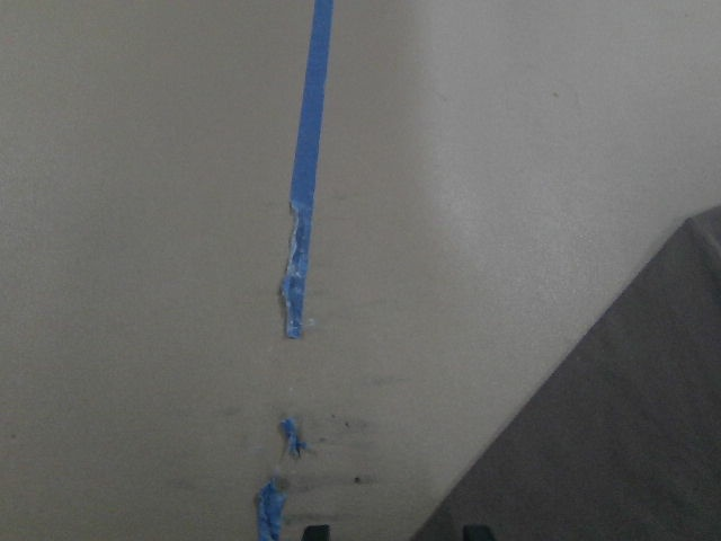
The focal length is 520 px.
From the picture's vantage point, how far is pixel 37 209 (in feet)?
0.67

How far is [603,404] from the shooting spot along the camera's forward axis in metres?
0.19

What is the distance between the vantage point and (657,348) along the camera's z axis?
20.3 centimetres

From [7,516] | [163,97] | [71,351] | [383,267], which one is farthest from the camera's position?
[163,97]

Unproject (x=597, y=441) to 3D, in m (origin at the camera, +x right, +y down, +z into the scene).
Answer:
(0.083, 0.059, 0.183)

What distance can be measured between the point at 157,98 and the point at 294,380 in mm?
145

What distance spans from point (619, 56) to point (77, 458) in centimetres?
31.5

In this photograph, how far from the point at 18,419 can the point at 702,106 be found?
1.102 feet

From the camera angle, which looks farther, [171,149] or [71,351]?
[171,149]

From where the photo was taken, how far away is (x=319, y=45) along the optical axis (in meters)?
0.26

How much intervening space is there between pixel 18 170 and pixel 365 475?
18.0 centimetres

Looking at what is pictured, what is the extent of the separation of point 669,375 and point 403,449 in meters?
0.11

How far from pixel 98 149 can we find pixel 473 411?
18.3cm

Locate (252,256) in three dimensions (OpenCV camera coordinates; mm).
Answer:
(-42, -7, 203)

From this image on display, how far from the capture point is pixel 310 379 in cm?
18.3

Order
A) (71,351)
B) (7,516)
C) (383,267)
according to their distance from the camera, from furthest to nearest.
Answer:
(383,267)
(71,351)
(7,516)

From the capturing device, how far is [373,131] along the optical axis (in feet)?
0.79

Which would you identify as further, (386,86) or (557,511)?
(386,86)

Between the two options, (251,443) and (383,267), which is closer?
(251,443)

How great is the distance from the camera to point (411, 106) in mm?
250

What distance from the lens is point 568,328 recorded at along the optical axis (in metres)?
0.20

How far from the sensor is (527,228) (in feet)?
0.73

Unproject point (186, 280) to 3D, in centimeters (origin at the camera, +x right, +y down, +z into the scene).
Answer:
(-6.5, 0.2, 19.5)
